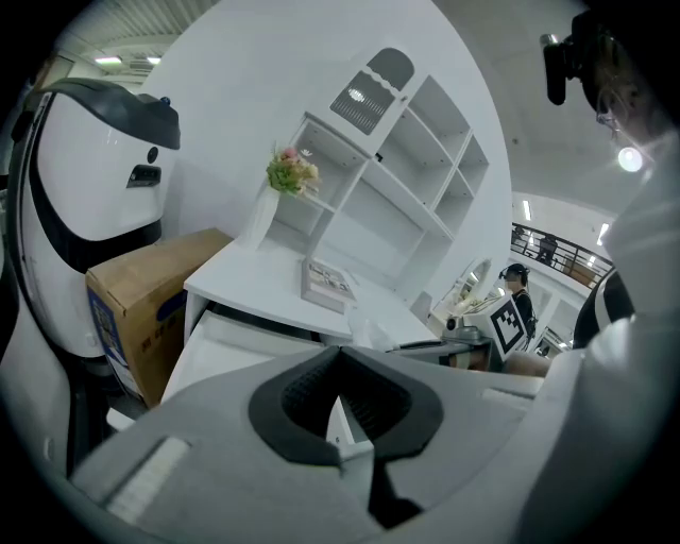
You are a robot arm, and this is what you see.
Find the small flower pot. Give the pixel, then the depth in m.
(294,171), 0.423 meters
